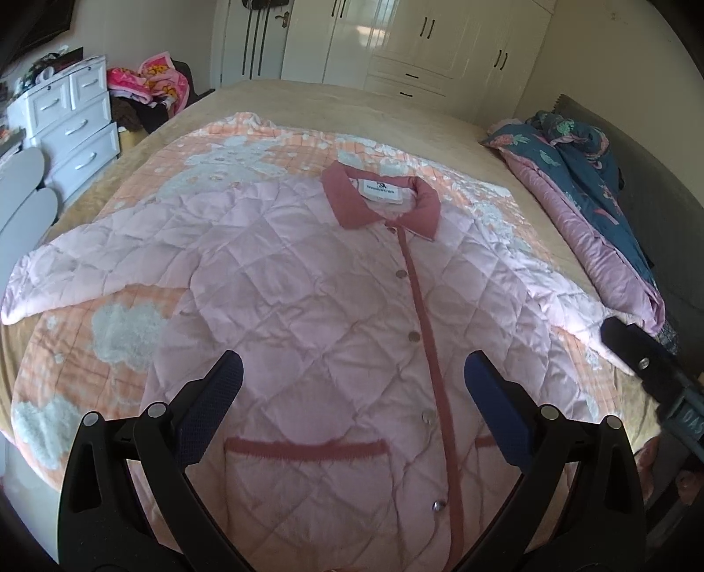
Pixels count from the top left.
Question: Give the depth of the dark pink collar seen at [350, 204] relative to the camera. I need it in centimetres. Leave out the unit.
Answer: 43.7

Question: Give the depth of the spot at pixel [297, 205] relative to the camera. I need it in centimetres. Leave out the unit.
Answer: 41.4

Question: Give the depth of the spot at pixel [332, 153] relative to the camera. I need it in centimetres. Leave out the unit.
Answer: 61.0

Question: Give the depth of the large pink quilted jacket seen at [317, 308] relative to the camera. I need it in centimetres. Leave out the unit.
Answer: 30.4

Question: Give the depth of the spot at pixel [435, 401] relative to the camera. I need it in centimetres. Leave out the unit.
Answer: 25.6

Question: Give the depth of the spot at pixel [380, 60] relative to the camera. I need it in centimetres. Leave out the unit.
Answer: 184.6

